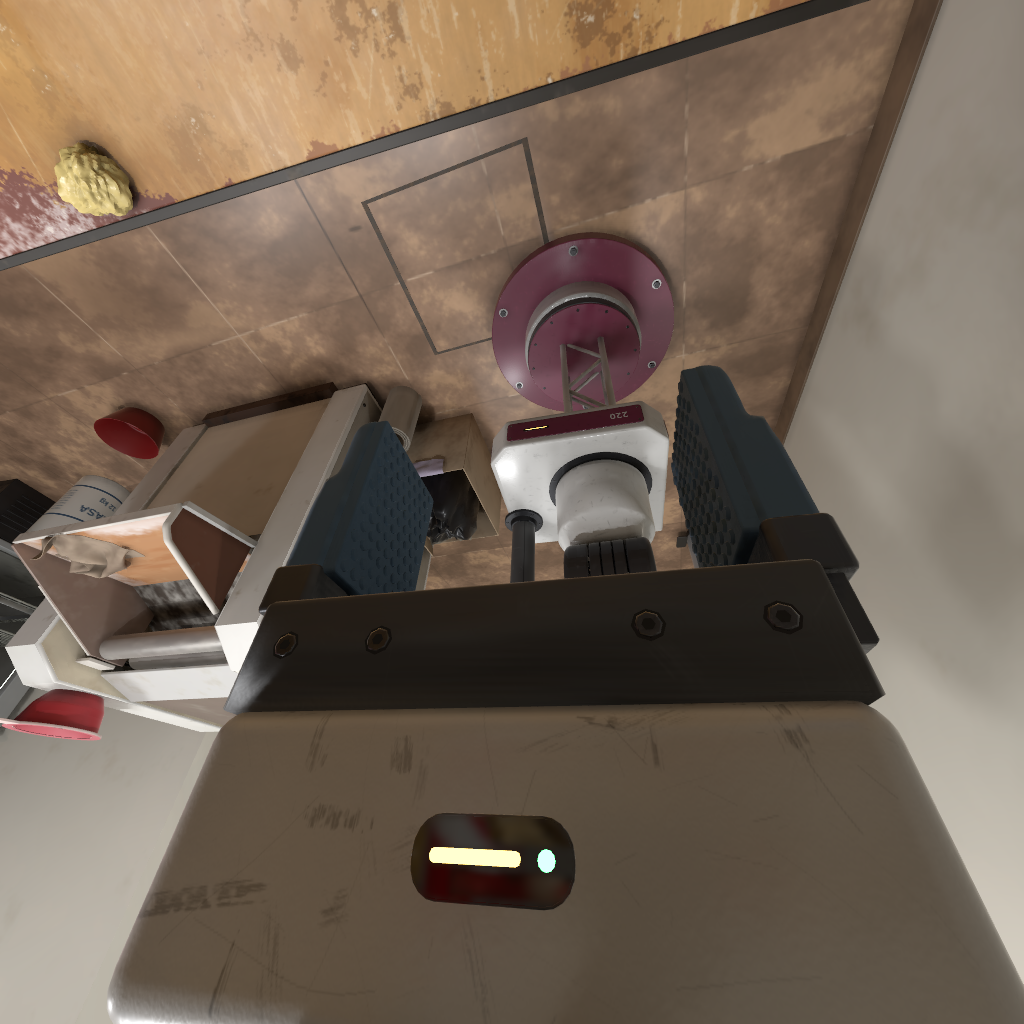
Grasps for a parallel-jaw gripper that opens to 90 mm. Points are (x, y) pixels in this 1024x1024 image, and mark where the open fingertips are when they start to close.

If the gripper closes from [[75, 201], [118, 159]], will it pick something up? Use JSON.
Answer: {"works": true}

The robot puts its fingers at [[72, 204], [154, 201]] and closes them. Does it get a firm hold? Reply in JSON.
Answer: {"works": true}

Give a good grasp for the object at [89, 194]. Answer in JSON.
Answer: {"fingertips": [[56, 129], [136, 225]]}

